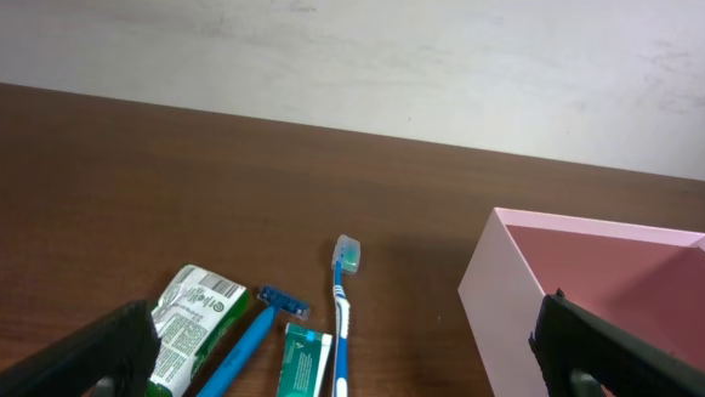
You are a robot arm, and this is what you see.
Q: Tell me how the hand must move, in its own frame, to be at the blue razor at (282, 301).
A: Go 51 mm left, 143 mm down and 157 mm forward.
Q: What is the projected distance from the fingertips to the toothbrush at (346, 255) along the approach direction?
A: Around 216 mm to go.
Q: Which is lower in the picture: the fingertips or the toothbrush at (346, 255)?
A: The fingertips are lower in the picture.
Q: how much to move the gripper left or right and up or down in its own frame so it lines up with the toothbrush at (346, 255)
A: To line the gripper up with the toothbrush at (346, 255) in its own frame, it should move 3 mm left and 144 mm down.
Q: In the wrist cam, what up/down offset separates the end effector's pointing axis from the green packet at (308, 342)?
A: Just 150 mm down.
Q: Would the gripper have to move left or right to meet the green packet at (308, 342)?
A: Left, I think.
